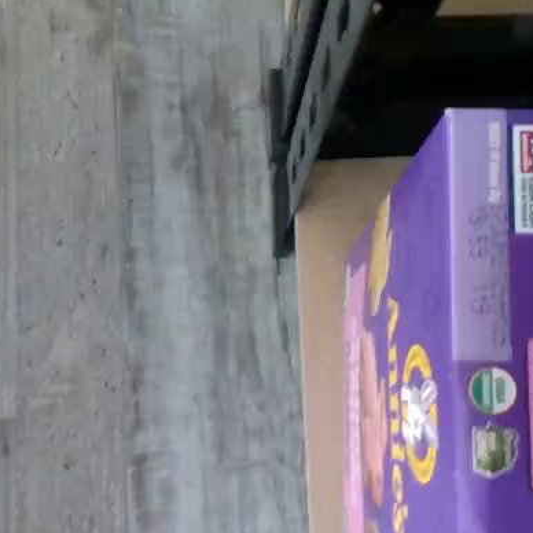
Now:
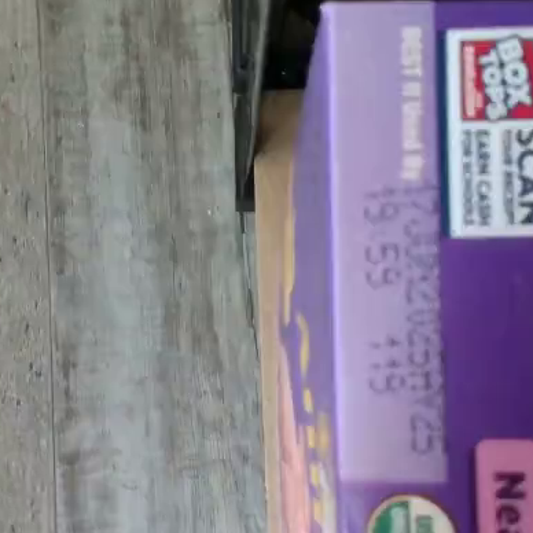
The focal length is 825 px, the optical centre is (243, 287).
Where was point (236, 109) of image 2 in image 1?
[275, 175]
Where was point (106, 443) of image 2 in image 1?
[168, 447]
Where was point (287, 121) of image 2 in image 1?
[321, 184]
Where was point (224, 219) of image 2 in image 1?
[263, 263]
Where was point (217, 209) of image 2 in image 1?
[258, 255]
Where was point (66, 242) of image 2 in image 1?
[136, 283]
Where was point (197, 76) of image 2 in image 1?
[241, 150]
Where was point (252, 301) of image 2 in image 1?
[287, 331]
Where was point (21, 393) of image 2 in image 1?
[98, 406]
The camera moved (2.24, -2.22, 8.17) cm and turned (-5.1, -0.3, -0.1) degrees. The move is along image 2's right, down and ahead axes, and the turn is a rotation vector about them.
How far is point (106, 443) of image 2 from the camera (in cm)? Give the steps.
In image 1: (168, 447)
Lens distortion: small
Without the rotation = (168, 447) rotated by (5.1, 0.3, 0.1) degrees = (173, 372)
Parallax in y = 372 - 443 = -71 px
Pixels from centre = 372 - 287 = 85 px
Depth = (focal length * move down - pixels from centre * move ahead) / parallax = (825 * (-2.22) - 85 * 8.17) / (-71) = (-1831.5 - 694.45) / (-71) = -2525.95 / (-71) = 35.6 cm
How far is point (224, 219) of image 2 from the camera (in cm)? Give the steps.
In image 1: (263, 263)
Lens distortion: small
Without the rotation = (263, 263) rotated by (5.1, 0.3, 0.1) degrees = (268, 189)
Parallax in x = 268 - 224 = 44 px
Pixels from centre = 268 - 243 = 25 px
Depth = (focal length * move right - pixels from centre * move ahead) / parallax = (825 * 2.24 - 25 * 8.17) / 44 = (1848 - 204.25) / 44 = 1643.75 / 44 = 37.4 cm
